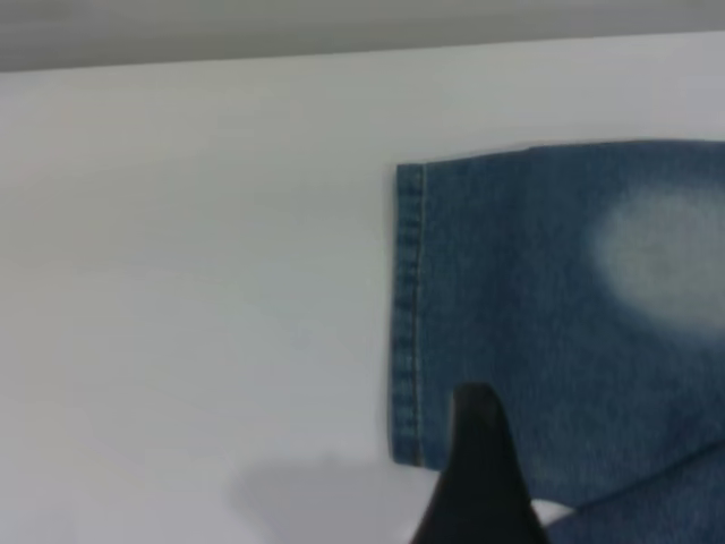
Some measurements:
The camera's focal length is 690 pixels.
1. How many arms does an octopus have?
An octopus has eight arms.
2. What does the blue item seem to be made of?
Denim fabric
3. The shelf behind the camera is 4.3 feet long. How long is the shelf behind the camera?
The shelf is 4.3 feet long.
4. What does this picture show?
It shows part of a blue denim garment, probably jeans, lying on a white surface, with a dark gripper finger at the bottom edge.
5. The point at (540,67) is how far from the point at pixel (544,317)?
~18.7cm.
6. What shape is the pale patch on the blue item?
The pale patch is roughly round, with soft edges.
